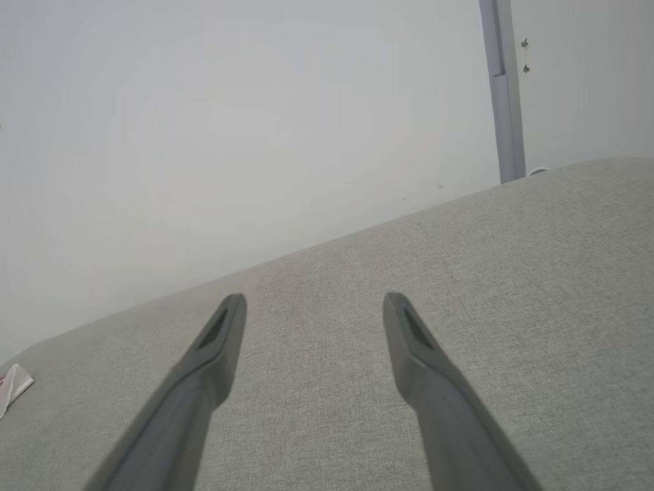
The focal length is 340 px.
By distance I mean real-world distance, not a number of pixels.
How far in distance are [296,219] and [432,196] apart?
248mm

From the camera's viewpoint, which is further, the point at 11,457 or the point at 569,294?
the point at 11,457

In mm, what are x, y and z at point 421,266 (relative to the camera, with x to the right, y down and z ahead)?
(92, 21, 340)

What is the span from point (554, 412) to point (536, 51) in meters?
0.580

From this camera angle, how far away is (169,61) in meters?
0.476

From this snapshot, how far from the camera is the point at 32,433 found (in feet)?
1.095

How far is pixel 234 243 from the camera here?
0.639 meters

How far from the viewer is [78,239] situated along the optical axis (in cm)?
61.0

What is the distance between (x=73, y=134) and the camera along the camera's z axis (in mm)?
515

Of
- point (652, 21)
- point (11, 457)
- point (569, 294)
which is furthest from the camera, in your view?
point (652, 21)

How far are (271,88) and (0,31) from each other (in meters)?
0.400

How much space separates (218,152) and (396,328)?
528 mm

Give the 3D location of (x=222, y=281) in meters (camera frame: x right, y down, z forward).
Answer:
(-0.150, 0.053, 0.476)

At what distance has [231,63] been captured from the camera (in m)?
0.485

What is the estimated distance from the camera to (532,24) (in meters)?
0.533

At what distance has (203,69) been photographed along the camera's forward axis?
0.486 m

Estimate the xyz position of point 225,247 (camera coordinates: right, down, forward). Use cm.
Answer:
(-19.6, 0.4, 64.1)

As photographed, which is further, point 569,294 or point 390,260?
point 390,260

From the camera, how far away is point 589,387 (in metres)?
0.200

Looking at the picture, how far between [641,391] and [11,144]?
0.807 m

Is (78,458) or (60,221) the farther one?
(60,221)

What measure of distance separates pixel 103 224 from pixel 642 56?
97.6 centimetres

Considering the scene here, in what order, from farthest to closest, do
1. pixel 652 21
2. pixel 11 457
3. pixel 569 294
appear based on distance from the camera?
pixel 652 21 > pixel 11 457 > pixel 569 294
